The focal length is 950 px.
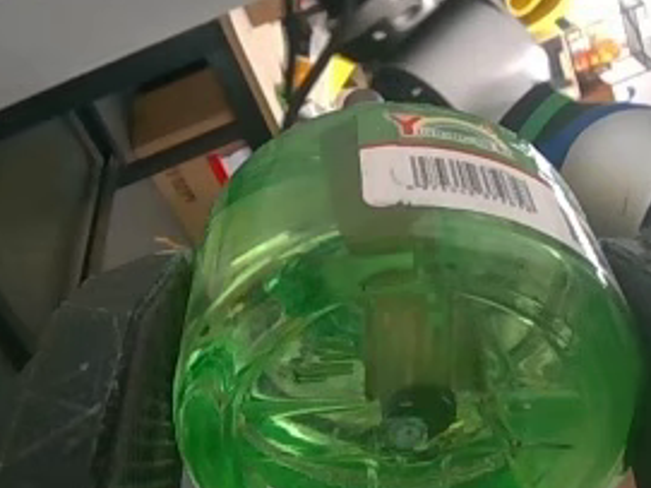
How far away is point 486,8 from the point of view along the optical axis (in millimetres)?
387

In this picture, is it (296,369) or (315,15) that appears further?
(315,15)

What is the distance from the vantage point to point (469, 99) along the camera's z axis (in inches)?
15.15

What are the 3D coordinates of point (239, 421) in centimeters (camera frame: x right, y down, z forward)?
(-0.8, 1.6, 8.8)

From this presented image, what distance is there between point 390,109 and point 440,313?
0.090ft

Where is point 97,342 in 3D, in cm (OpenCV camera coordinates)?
(-1.9, 0.8, 7.7)

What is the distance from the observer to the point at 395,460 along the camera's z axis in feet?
0.295

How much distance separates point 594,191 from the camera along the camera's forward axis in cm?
35.9

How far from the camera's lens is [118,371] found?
0.240ft

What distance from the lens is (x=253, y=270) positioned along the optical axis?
0.268 feet

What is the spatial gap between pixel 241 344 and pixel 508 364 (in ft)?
0.077

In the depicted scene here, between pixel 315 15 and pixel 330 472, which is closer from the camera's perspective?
pixel 330 472

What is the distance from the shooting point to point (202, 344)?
84 millimetres

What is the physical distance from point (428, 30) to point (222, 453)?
320mm

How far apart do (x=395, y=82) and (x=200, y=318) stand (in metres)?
0.319

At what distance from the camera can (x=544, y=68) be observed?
39.1 centimetres

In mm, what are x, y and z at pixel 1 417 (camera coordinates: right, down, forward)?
(-23, 12, 69)

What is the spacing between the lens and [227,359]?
8.5 centimetres
